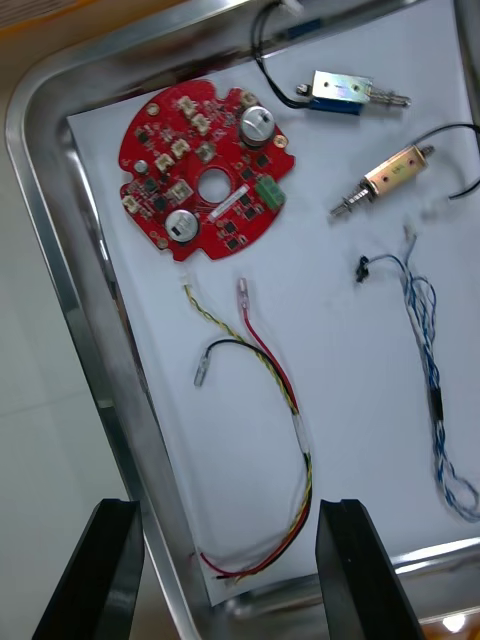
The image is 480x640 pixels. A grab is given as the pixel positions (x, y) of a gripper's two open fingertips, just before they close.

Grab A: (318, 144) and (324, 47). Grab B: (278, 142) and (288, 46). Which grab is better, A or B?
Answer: A

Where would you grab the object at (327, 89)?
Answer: [[331, 132], [343, 61]]

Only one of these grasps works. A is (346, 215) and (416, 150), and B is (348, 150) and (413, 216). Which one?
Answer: B

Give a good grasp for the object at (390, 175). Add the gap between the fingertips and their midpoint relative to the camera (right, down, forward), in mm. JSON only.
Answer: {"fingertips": [[373, 144], [411, 202]], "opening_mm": 37, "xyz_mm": [86, -78, 210]}

